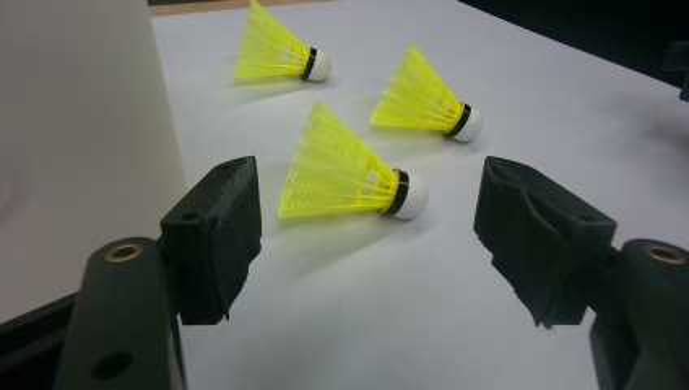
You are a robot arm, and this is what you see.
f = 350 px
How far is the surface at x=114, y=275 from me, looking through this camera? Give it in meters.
0.065 m
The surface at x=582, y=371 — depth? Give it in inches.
6.1 in
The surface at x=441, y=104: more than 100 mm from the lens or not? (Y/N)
Y
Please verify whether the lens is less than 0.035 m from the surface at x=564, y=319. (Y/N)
N
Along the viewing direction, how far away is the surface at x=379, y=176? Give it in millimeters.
190 mm
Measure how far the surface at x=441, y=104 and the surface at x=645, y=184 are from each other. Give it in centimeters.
17.1 cm
